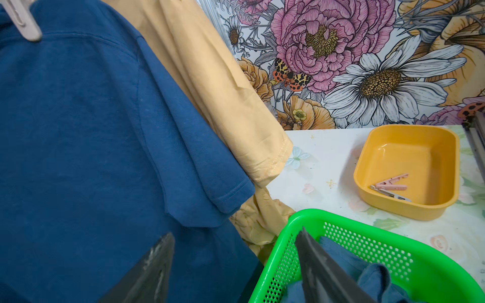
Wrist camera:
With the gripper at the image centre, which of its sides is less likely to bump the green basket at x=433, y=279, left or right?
left
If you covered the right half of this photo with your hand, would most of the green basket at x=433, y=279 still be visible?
no
